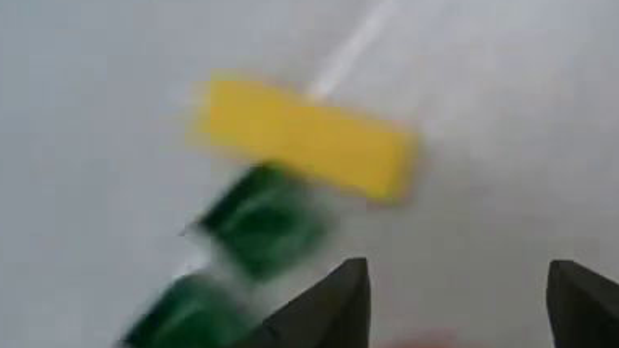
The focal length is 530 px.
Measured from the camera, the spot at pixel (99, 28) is 22.3cm away.
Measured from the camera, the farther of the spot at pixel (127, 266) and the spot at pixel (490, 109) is the spot at pixel (127, 266).
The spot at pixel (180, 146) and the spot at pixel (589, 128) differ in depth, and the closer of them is the spot at pixel (589, 128).
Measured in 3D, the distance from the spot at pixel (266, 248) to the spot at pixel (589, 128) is 12.8cm.
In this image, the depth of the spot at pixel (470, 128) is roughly 19.2cm.
